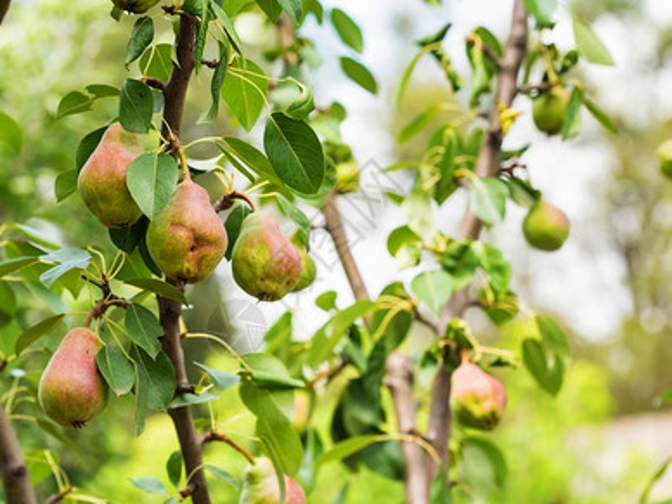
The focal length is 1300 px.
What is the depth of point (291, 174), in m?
1.110
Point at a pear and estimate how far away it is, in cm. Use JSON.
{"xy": [111, 177], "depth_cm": 103.1}
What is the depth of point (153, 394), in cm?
109.0
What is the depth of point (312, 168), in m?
1.112
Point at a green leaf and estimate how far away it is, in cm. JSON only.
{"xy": [215, 87], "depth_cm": 102.6}
